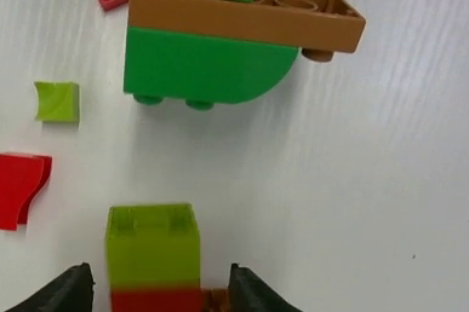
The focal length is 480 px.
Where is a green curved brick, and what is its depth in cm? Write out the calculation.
Position in the image: (201, 69)
Edges: (125, 61), (280, 80)
Apparent span = sqrt((280 - 125)^2 + (80 - 61)^2) = 156 px
Actual span ≈ 4.4 cm
Depth = focal length * actual span / apparent span = 480 * 4.4 / 156 = 13.5 cm
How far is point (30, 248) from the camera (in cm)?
21.4
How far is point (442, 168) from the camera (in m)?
0.208
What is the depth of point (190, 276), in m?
0.158
